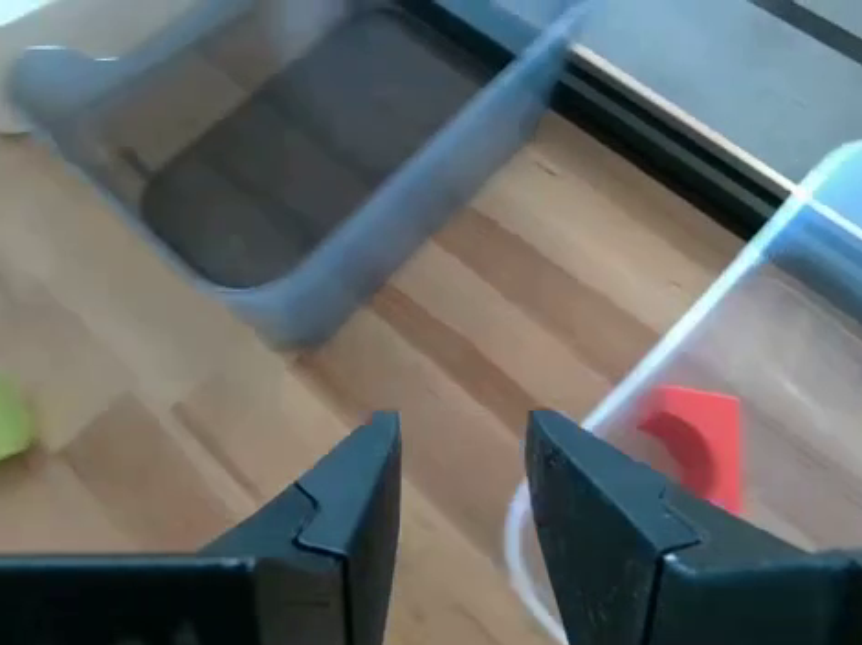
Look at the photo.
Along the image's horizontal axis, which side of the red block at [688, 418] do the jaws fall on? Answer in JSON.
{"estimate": "left"}

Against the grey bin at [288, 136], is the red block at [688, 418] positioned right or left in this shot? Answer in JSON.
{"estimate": "right"}

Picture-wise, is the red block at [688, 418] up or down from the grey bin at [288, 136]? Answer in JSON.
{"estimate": "down"}

